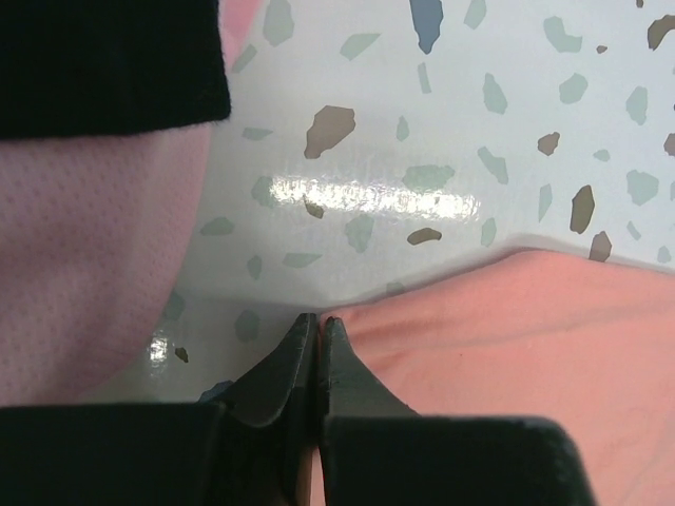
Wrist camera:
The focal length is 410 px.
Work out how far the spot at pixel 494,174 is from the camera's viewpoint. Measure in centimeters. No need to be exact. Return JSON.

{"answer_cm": 16}

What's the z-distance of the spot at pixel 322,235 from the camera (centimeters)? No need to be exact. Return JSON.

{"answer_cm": 15}

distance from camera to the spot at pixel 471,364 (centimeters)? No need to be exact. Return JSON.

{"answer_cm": 17}

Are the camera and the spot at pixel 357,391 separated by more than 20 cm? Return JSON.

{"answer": false}

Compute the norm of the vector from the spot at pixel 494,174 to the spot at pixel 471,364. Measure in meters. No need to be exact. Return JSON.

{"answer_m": 0.08}

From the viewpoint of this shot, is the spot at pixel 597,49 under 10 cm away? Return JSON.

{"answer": false}

